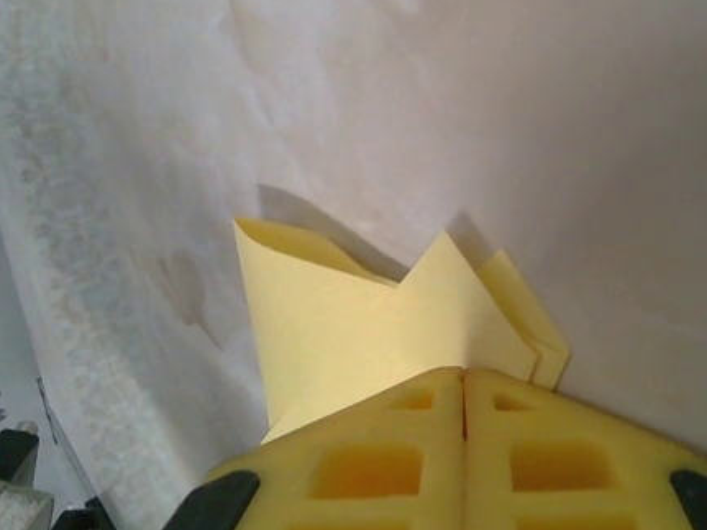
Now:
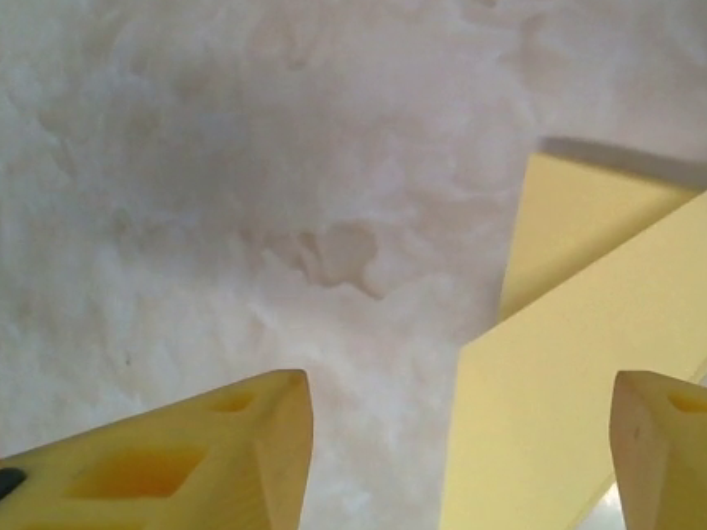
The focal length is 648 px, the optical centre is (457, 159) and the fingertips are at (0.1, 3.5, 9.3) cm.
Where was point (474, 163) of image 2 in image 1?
[235, 184]
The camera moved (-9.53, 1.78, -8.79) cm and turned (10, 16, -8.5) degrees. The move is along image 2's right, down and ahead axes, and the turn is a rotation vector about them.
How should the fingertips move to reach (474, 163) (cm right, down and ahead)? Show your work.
Match in image 1: (235, 184)
Lens distortion: small
Without the rotation = (235, 184) rotated by (-10, -16, 8.5) degrees = (-13, 258)
Shift in x = -13 - 474 = -487 px
Pixels from centre = -13 - 457 = -470 px
Depth = (focal length * move right - pixels from centre * move ahead) / shift = (648 * (-9.53) - (-470) * (-8.79)) / (-487) = (-6175.44 - 4131.3) / (-487) = -10306.74 / (-487) = 21.2 cm
Right of the camera = (x - centre x) * depth / focal length = (474 - 457) * 21.2 / 648 = 0.6 cm
Down from the camera = (y - centre y) * depth / focal length = (163 - 159) * 21.2 / 648 = 0.1 cm
From the fingertips = (right, down, depth) - fingertips = (0.6, 0.1, 21.2) - (0.1, 3.5, 9.3) = (0.5, -3.4, 11.9) cm
Between the fingers? no
